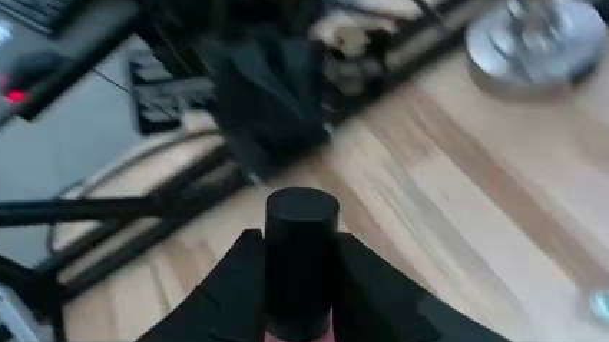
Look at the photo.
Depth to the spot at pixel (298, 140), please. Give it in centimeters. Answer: It's roughly 57.8 cm from the lens.
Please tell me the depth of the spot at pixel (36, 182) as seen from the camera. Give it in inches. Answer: Somewhere near 81.1 in.
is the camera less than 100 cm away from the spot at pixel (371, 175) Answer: yep
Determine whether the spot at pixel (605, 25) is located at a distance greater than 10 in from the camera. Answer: yep
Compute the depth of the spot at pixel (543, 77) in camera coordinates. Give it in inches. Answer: The camera is 19.7 in from the spot at pixel (543, 77).
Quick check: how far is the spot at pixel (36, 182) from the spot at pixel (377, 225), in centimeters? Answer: roughly 205.9 cm
